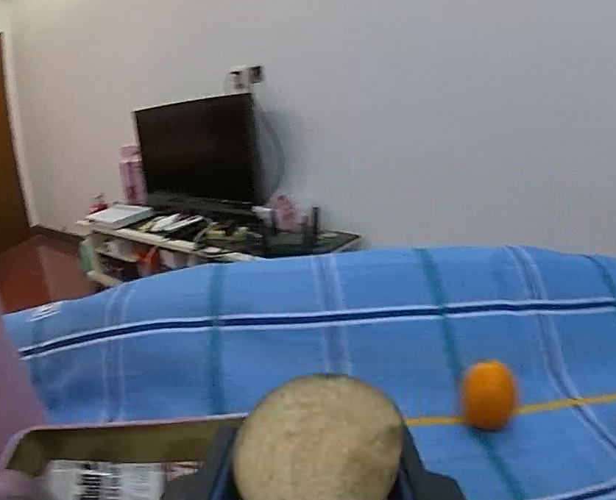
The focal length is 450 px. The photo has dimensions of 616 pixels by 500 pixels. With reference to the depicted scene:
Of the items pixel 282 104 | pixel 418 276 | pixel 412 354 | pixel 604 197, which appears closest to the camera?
pixel 412 354

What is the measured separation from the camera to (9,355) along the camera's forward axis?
0.743ft

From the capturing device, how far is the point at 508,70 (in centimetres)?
117.3

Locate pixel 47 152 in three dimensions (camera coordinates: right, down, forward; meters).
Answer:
(-2.108, -0.878, 3.204)

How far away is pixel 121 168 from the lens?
2.327 meters

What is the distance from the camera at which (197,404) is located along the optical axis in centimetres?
26.8

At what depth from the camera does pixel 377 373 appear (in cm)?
28.2

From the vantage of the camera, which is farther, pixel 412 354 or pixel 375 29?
pixel 375 29

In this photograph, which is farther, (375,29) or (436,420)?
(375,29)

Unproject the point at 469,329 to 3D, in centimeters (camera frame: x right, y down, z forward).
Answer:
(11.3, 5.3, 29.7)

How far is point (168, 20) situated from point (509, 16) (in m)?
1.567

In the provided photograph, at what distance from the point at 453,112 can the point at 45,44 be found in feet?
10.116

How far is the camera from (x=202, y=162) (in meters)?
1.870

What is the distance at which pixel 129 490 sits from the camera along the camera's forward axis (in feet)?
0.663

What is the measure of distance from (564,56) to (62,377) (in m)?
1.359

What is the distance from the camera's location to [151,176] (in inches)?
83.09

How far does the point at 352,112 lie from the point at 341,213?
0.384m

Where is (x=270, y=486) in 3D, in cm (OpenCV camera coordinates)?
(-0.8, 4.7, 8.2)

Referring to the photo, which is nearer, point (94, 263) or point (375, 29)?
point (375, 29)

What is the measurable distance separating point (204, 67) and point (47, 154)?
2128mm

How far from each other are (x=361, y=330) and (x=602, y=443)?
17.7cm

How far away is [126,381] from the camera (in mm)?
282

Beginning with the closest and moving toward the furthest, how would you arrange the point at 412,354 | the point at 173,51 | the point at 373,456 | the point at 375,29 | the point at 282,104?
the point at 373,456
the point at 412,354
the point at 375,29
the point at 282,104
the point at 173,51
